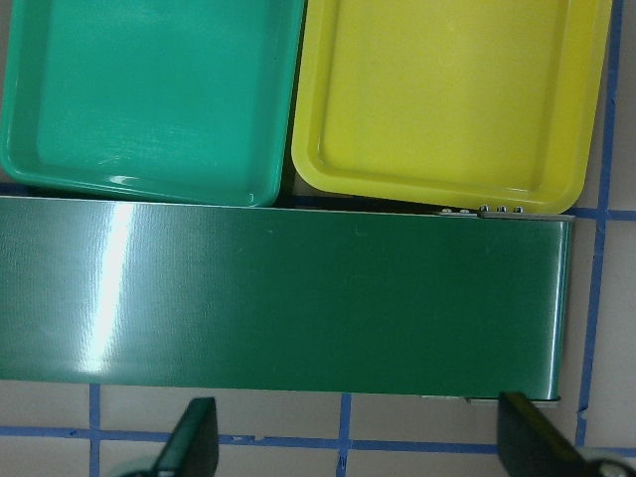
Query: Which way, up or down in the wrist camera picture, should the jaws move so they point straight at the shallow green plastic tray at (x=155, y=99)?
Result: up
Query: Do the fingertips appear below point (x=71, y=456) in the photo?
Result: no
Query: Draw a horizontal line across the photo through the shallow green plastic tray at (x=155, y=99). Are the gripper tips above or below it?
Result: below
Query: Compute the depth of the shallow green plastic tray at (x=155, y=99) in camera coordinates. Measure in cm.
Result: approximately 42.7 centimetres
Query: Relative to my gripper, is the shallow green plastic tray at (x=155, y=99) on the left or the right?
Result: left
